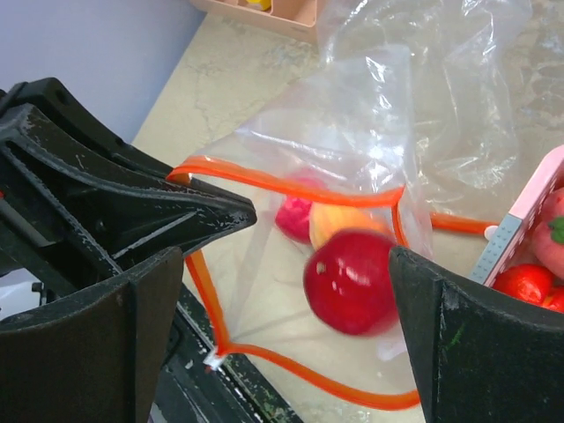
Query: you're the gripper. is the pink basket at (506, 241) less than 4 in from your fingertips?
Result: nope
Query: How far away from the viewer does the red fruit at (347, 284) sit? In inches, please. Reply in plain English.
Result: Looking through the camera, the red fruit at (347, 284) is about 8.5 in away.
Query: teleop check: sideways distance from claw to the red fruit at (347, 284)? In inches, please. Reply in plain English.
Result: The side-to-side move that centers the gripper on the red fruit at (347, 284) is 1.5 in to the right.
